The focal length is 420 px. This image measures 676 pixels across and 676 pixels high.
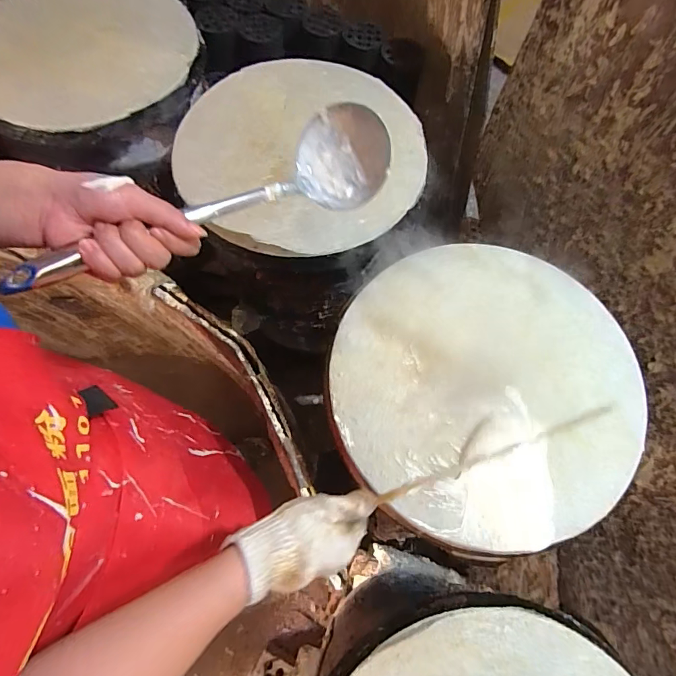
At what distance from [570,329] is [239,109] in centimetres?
60.4

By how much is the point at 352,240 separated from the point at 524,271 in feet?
0.80

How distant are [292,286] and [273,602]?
97.4 centimetres

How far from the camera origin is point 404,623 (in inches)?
16.80

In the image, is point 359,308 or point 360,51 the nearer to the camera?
point 359,308

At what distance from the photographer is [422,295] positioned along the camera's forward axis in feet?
1.84

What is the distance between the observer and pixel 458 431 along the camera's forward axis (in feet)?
1.60

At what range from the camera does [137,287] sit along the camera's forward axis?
661 mm

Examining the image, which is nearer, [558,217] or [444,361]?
[444,361]

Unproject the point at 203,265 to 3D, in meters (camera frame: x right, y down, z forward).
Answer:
(-0.332, -0.178, 1.068)

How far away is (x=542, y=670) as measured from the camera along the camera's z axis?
0.40 m

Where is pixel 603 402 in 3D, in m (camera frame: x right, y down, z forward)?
(0.320, 0.078, 0.498)

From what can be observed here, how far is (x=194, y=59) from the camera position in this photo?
2.448ft

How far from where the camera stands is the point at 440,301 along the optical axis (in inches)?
21.91

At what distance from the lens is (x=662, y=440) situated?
65.8 cm

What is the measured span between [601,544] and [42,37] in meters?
1.38

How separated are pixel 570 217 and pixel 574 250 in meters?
0.09

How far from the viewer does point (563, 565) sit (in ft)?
2.92

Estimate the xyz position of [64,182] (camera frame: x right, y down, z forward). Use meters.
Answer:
(-0.198, -0.113, 0.317)

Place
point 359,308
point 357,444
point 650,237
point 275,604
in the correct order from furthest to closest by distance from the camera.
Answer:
point 275,604
point 650,237
point 359,308
point 357,444

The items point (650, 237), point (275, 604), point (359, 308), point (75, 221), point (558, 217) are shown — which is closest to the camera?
point (75, 221)

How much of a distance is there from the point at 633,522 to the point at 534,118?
3.348 feet

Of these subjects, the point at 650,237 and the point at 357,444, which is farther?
the point at 650,237
